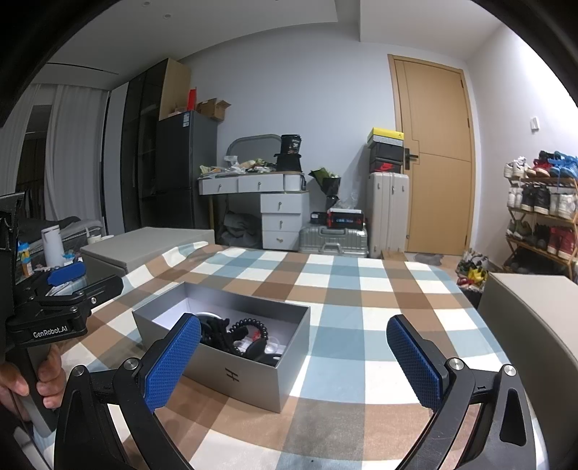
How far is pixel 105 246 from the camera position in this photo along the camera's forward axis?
0.531m

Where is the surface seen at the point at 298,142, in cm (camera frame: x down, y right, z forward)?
(-86.4, 3.0, 164.0)

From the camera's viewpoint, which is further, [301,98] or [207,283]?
[301,98]

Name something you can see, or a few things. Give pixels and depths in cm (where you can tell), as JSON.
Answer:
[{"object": "open grey box", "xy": [253, 376], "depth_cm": 15.2}, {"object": "black bead bracelet", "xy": [249, 325]}]

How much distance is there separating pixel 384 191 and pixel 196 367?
1601 mm

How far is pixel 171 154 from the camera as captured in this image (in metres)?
1.779

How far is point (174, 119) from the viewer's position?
1664 millimetres

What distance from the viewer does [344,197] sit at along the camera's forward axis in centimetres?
205.9

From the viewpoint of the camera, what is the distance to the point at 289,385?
0.182 m

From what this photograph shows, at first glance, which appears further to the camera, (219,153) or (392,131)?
(219,153)

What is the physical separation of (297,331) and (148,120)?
2.823 m

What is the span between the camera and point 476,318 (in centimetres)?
26.6

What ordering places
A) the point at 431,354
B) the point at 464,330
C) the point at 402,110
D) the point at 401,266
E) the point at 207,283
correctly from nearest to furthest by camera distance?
the point at 431,354 → the point at 464,330 → the point at 207,283 → the point at 401,266 → the point at 402,110

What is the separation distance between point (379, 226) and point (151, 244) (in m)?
1.466

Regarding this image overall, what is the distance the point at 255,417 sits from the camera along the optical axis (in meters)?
0.155

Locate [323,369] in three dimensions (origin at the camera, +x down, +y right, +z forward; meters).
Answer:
(0.128, 0.031, 0.216)

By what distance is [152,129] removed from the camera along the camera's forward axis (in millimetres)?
1845

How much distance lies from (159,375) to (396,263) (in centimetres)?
57.1
